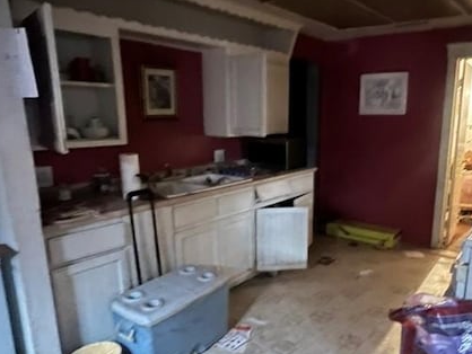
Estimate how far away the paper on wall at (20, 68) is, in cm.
152.0
